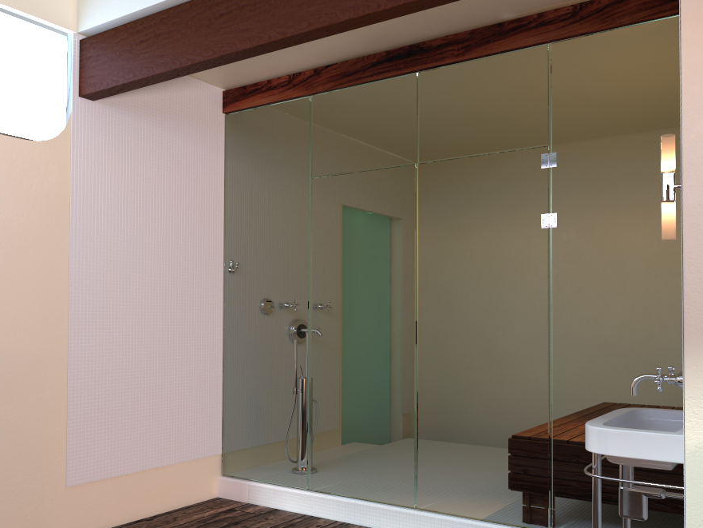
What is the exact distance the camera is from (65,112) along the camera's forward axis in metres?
3.57

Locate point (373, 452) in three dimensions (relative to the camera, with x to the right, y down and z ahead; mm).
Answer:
(114, 996, 3688)

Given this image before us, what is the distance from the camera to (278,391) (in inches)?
160

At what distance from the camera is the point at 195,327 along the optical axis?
4.15 metres

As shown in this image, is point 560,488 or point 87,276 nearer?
point 560,488

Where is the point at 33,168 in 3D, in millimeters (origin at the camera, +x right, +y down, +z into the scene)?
(-1504, -447, 3370)

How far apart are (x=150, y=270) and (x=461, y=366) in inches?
69.8

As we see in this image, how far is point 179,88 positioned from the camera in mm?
4184

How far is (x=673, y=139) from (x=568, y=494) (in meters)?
1.66

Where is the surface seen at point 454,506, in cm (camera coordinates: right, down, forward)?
(51, 119, 342)

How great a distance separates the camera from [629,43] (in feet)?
10.3

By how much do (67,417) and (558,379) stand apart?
236 centimetres

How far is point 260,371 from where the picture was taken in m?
4.14

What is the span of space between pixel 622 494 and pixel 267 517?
207cm

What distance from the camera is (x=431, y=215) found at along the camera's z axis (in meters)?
3.59

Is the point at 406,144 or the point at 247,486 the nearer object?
the point at 406,144

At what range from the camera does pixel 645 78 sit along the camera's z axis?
3.09 metres

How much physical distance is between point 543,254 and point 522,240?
12cm

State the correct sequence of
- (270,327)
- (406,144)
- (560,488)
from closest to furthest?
(560,488) < (406,144) < (270,327)

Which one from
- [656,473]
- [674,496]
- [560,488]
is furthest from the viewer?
[560,488]

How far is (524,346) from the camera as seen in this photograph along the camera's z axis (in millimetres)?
3260

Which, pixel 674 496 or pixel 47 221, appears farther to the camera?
pixel 47 221

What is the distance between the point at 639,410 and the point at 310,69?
2.60m
